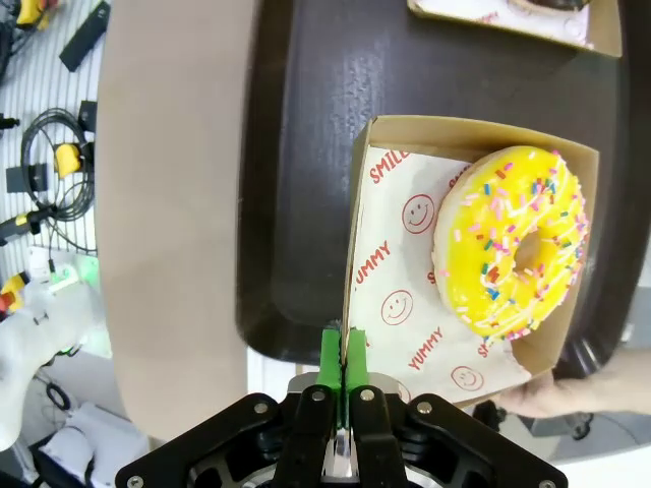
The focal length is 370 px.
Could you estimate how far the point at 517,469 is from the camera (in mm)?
66

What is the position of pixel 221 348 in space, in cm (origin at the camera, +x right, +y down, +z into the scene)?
(-15.2, 14.0, 50.8)

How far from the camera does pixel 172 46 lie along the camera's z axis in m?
0.401

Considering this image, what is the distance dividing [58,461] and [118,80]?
1.900 metres

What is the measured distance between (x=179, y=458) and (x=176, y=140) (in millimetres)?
438

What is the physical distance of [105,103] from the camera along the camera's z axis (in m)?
0.427

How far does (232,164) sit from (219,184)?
1.23 inches

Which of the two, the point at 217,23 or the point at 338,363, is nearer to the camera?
the point at 338,363

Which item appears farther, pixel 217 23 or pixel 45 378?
pixel 45 378

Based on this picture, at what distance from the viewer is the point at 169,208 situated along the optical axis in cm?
46.0

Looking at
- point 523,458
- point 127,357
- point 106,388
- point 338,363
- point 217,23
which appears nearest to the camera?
point 523,458

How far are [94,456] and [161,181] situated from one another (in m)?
1.770

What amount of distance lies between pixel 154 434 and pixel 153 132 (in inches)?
20.83

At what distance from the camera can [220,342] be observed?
1.659ft

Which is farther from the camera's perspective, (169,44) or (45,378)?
(45,378)

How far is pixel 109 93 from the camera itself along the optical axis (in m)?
0.422

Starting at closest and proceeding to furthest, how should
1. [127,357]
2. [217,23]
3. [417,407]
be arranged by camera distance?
1. [417,407]
2. [217,23]
3. [127,357]

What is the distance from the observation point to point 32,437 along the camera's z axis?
2.026 meters

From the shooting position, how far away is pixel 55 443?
4.421 ft

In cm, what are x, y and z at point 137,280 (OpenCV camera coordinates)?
(-27.7, 4.2, 49.2)

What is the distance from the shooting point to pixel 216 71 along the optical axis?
0.408 m

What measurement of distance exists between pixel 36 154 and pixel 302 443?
2.783 feet

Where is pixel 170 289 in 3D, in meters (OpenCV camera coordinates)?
(-0.222, 0.053, 0.491)
